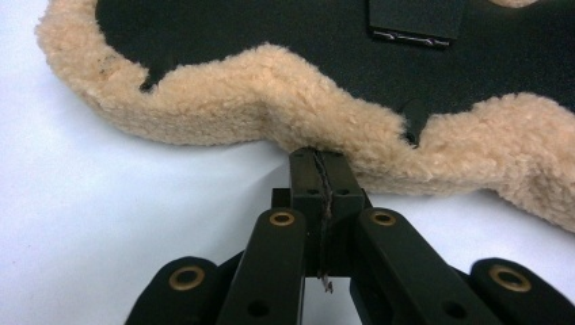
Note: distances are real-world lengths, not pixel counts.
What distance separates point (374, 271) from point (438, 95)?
86 mm

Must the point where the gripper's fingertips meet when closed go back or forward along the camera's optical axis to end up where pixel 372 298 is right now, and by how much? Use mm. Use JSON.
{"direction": "back", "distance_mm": 46}

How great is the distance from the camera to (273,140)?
0.11m

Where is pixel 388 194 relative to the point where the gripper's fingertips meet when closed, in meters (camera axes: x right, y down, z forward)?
(0.030, 0.006, 0.004)

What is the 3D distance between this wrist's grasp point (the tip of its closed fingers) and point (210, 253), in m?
0.05

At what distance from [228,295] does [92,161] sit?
4.43 inches

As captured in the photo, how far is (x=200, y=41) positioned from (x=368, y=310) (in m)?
0.11

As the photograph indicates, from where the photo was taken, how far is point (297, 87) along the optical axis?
10.9cm

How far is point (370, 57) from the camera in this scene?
126 mm

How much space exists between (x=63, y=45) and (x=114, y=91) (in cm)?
2.9

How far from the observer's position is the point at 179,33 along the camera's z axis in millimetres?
118

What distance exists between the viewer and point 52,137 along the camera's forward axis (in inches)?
5.30

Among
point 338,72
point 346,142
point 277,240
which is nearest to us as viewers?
point 277,240

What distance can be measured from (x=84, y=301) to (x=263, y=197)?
74 mm

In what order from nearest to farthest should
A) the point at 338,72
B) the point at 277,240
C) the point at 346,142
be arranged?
the point at 277,240
the point at 346,142
the point at 338,72

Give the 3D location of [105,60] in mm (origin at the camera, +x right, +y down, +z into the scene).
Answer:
(-64, -36, 103)

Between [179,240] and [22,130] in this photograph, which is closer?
[179,240]

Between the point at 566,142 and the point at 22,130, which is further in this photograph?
the point at 22,130

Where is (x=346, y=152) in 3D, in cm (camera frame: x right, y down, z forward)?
(2.0, -0.3, 9.6)

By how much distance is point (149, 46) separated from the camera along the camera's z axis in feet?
0.36

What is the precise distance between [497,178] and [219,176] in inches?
4.13

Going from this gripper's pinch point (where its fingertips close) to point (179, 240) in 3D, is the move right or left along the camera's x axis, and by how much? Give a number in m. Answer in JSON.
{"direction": "left", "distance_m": 0.052}

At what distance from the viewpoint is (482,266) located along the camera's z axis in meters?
0.06

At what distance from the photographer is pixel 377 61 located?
12.5 cm

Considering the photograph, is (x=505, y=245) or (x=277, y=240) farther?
(x=505, y=245)

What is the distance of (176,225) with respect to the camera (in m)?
0.12

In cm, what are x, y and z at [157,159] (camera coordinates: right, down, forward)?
(-5.7, -0.1, 13.1)
